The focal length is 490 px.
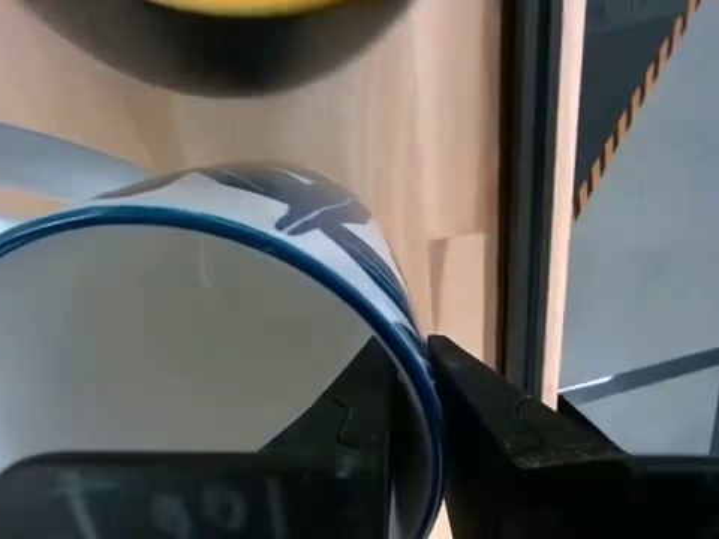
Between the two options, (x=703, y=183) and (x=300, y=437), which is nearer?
(x=300, y=437)

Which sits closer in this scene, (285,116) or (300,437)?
(300,437)

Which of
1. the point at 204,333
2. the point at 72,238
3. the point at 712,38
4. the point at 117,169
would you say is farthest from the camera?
the point at 712,38

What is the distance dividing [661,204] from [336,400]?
1.536 m

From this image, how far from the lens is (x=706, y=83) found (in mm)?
1244

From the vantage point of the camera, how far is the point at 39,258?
0.095 m

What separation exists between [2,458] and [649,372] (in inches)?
69.42

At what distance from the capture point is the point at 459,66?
0.213 metres

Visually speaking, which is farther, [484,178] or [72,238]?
[484,178]

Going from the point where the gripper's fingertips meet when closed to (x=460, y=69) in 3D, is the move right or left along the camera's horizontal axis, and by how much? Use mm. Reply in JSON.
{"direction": "right", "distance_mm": 33}

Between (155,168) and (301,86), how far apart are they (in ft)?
0.223

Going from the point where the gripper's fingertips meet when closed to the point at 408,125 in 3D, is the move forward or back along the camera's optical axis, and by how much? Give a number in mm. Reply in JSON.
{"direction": "forward", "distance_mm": 107}

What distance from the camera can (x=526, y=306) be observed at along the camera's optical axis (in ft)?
0.846

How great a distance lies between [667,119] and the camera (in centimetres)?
124.9

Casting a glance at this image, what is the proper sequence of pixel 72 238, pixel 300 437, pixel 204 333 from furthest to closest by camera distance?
pixel 204 333
pixel 72 238
pixel 300 437

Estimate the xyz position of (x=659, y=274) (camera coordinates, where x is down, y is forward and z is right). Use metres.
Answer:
(0.016, 1.414, 0.892)

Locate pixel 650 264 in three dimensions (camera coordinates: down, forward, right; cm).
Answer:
(-1.5, 139.2, 85.1)

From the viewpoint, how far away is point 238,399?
0.129 m

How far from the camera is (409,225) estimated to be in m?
0.232

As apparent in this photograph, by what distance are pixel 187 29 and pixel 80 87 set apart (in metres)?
0.045

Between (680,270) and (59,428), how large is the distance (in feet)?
5.492

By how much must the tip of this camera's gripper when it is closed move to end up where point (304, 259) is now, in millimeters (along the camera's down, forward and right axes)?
(-21, -32, -21)

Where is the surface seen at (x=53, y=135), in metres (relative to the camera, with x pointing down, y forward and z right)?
(-0.050, 0.182, -0.115)

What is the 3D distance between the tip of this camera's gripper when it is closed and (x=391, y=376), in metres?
0.026

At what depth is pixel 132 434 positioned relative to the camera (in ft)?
0.398

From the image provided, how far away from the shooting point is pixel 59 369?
11.0 centimetres

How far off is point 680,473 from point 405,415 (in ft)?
0.180
